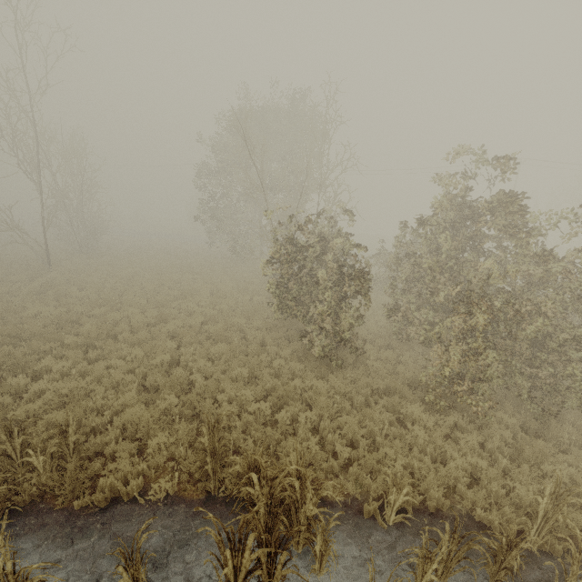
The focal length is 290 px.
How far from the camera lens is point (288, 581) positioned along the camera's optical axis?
4.46m

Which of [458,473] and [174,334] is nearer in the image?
[458,473]

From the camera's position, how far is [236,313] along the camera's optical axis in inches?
527

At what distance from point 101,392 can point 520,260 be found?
12376mm

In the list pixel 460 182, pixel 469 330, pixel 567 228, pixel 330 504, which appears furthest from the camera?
pixel 567 228

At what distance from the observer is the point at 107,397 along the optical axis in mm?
7887

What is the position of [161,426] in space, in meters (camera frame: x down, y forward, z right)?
(3.22, 6.90, -3.07)

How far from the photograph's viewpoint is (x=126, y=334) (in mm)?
10789

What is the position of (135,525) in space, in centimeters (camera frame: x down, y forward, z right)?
(405, 504, -268)

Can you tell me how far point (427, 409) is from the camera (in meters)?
8.20

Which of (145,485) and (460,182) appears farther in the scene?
(460,182)

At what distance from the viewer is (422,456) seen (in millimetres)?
6477

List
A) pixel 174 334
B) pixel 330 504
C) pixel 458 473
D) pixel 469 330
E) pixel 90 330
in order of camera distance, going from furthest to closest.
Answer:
pixel 174 334 → pixel 90 330 → pixel 469 330 → pixel 458 473 → pixel 330 504

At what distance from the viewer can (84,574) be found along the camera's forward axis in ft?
14.4

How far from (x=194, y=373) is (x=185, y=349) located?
1.26m

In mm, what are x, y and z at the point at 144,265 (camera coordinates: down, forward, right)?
(-1940, 22578, -11395)

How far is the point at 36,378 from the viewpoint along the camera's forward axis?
28.1 feet

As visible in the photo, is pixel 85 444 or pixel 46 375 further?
pixel 46 375

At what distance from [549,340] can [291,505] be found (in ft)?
26.0

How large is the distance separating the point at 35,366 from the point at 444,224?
13.3 meters

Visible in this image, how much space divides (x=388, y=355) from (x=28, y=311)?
14.8m

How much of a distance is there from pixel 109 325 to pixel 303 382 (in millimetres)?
8522
